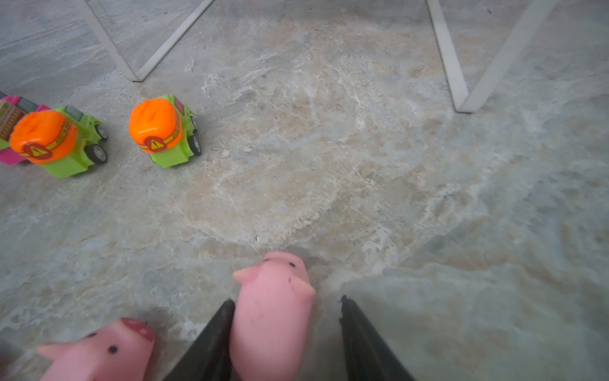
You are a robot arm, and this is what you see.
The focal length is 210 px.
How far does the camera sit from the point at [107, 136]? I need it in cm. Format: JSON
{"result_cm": 17.1}
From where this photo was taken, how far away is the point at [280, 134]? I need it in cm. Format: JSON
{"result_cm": 16.0}
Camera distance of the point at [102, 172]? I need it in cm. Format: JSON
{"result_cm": 15.1}
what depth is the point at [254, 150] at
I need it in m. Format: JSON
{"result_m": 0.153}
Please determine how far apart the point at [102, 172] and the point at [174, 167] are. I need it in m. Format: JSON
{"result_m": 0.052}
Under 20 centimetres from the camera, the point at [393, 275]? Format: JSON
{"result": true}
